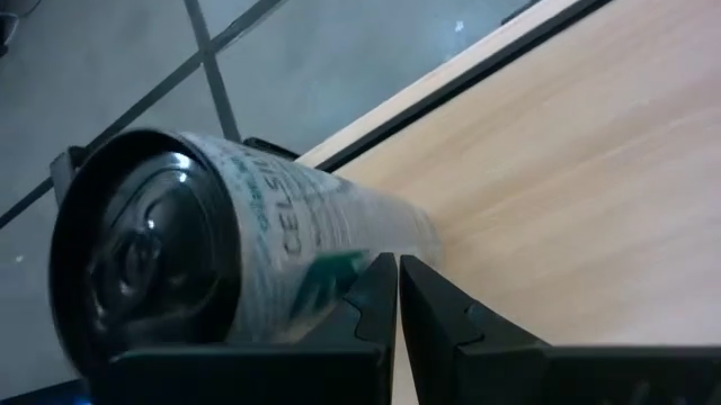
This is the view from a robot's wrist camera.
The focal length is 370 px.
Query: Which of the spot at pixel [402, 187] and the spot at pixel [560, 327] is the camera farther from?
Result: spot at pixel [402, 187]
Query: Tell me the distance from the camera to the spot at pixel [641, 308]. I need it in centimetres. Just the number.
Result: 16.2
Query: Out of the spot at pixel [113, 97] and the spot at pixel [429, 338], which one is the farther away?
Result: spot at pixel [113, 97]
